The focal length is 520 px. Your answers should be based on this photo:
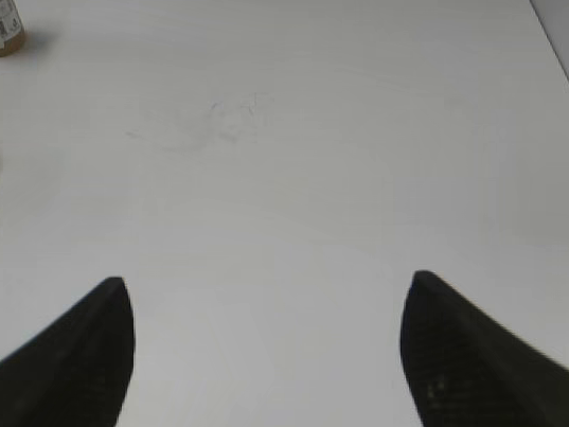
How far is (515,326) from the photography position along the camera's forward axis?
1.157 ft

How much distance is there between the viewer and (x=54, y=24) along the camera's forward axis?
1.751ft

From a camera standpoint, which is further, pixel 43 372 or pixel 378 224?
pixel 378 224

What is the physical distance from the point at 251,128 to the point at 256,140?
0.050ft

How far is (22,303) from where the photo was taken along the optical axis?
0.345 m

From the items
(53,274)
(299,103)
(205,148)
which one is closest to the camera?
(53,274)

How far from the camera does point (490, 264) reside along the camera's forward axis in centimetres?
38.1

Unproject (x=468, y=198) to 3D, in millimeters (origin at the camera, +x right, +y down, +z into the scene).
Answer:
(147, -12, 418)

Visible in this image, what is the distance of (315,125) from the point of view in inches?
18.15

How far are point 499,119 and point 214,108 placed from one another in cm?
25.9

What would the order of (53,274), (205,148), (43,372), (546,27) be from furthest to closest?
(546,27)
(205,148)
(53,274)
(43,372)

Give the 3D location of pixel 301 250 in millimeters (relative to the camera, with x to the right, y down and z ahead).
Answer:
(12, 27, 381)

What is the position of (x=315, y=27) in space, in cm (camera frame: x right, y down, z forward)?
(3.3, -19.8, 55.3)

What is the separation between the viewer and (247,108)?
470 mm

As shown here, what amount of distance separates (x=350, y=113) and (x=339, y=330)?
0.212m

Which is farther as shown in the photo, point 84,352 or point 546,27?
point 546,27

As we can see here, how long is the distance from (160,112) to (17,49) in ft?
0.561

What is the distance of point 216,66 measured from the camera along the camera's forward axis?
0.505 meters

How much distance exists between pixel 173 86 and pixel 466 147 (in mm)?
271

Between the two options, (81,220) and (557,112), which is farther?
(557,112)

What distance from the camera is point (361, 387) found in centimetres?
32.3

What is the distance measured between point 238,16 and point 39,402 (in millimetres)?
541

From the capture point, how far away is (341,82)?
499 millimetres
